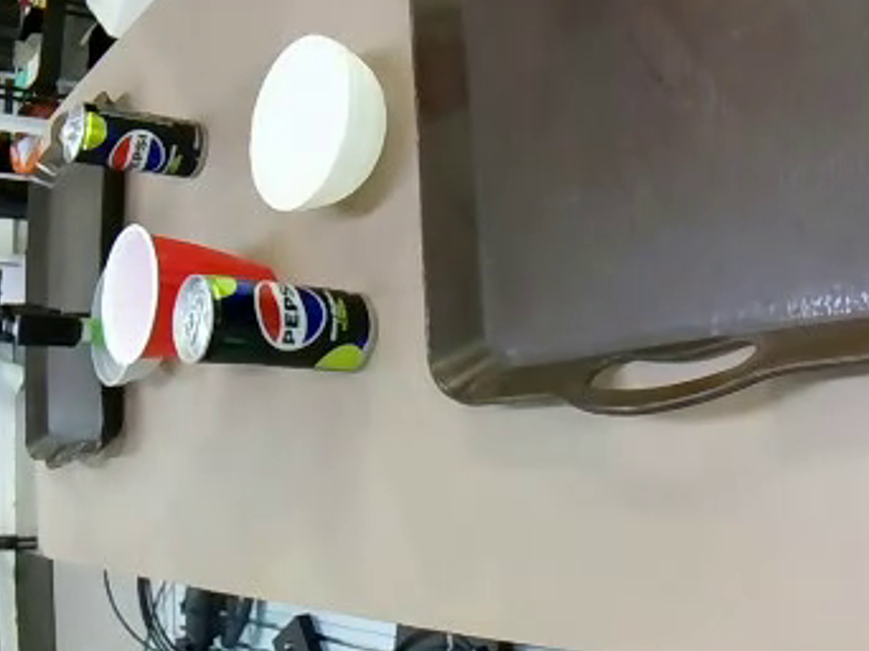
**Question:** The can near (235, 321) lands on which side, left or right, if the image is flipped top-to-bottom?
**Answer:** Left

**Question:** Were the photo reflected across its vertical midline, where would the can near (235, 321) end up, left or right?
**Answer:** Right

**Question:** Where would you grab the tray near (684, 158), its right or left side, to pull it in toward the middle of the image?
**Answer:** Left

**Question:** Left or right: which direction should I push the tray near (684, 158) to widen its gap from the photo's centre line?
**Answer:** Right

